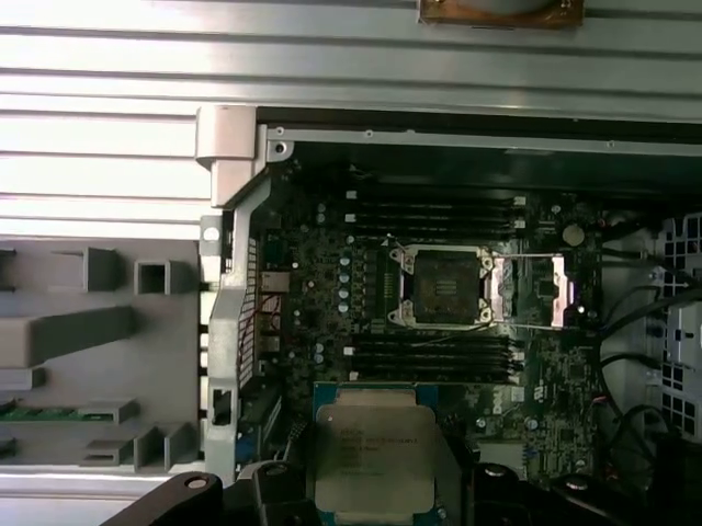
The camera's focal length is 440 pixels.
the surface at (442,157) camera depth = 287 mm.
the surface at (52,95) z distance from camera = 411 mm.
distance from camera to the surface at (680,102) = 414 mm.
